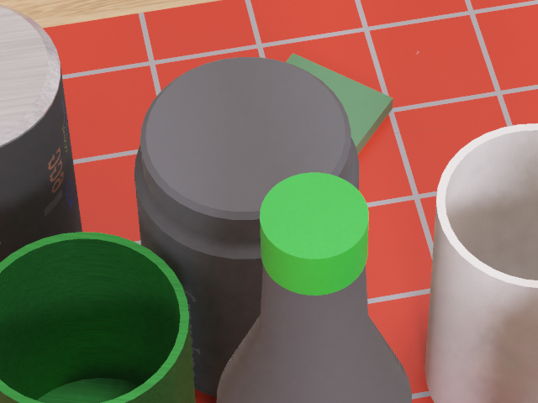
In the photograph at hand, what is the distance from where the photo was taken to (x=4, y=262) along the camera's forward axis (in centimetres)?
80.6

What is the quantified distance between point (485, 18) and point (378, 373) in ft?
1.106

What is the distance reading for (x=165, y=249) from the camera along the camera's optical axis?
81.5 centimetres

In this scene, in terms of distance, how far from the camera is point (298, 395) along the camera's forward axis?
680 mm

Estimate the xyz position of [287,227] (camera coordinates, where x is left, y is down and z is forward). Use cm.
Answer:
(-0.5, 0.7, 63.9)

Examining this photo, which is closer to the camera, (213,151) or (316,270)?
(316,270)

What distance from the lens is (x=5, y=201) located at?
0.844 m

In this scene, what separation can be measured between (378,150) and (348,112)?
0.067 ft

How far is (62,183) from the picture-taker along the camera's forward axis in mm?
867

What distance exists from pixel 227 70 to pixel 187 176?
0.163ft

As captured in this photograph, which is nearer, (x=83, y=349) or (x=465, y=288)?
(x=465, y=288)

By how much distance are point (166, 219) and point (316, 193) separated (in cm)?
16.8

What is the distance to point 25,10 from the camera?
2.237 metres

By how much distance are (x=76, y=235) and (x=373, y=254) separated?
0.152m

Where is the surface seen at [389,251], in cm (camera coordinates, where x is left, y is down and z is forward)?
(-4.8, 2.0, 92.0)

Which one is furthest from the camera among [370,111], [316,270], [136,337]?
[370,111]

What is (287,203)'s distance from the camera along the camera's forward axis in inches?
25.36

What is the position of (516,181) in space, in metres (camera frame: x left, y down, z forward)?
(-0.090, -0.007, 0.845)

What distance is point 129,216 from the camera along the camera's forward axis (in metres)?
0.933

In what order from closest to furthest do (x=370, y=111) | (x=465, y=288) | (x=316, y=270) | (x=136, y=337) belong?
1. (x=316, y=270)
2. (x=465, y=288)
3. (x=136, y=337)
4. (x=370, y=111)

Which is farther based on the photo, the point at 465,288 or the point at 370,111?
the point at 370,111

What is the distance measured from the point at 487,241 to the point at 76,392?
0.539 feet

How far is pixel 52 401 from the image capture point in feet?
2.870
